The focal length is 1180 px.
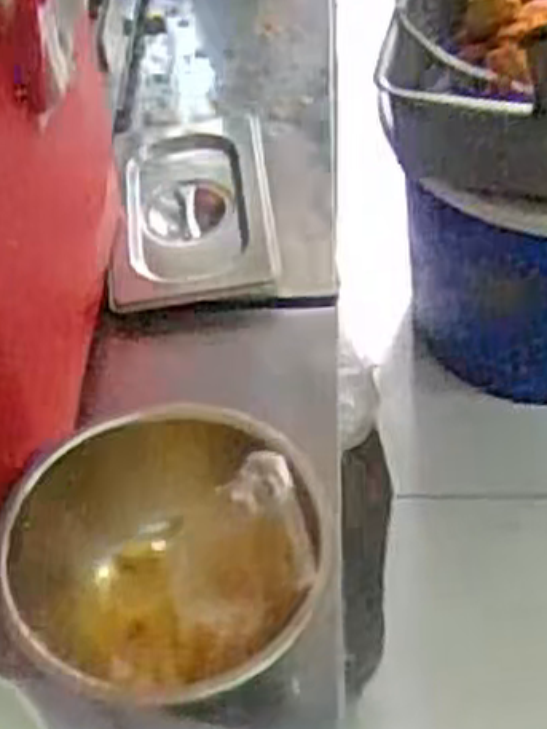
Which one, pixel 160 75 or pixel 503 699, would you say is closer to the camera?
pixel 160 75

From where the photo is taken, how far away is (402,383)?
171.5 cm

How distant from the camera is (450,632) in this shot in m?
1.51

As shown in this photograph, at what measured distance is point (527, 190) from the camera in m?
1.32

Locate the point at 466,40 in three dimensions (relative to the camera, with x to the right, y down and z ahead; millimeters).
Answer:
(210, -353, 1364)

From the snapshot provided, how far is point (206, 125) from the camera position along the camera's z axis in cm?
88.3

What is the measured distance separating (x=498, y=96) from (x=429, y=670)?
0.69 meters

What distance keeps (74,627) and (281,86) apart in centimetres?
46.6

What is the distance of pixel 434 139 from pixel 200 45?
403 mm

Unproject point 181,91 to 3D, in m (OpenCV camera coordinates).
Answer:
(-0.072, -0.206, 0.919)

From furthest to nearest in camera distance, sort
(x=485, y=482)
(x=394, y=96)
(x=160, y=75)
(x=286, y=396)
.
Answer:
(x=485, y=482)
(x=394, y=96)
(x=160, y=75)
(x=286, y=396)

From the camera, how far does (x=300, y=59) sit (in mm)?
928

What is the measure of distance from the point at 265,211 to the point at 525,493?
93.0 cm

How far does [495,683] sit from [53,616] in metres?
0.97

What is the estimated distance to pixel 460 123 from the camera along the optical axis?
1285 millimetres

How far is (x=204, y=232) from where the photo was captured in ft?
2.65

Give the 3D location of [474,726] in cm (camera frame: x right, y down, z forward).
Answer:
(24.6, 44.3, 142.4)

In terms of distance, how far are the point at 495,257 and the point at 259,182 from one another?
822mm

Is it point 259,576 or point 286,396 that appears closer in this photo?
point 259,576

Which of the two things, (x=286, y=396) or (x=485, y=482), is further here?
(x=485, y=482)

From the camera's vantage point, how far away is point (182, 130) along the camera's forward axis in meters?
0.88

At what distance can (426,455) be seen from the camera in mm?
1657

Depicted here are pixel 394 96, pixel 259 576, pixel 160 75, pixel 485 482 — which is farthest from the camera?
pixel 485 482
